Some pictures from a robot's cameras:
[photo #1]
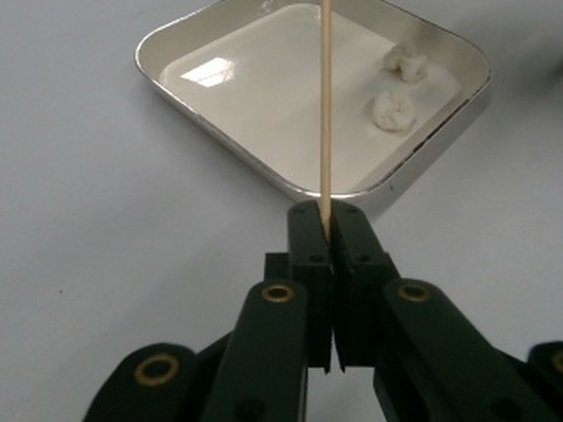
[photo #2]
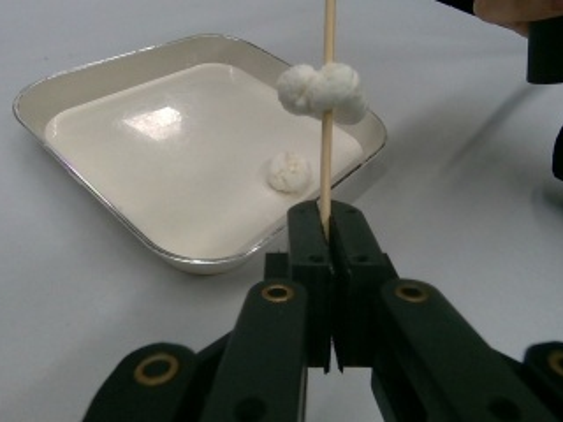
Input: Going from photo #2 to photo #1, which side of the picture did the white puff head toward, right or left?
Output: Right.
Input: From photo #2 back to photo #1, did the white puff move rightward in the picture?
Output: Yes.
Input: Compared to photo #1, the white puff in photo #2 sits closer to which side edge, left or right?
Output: Left.
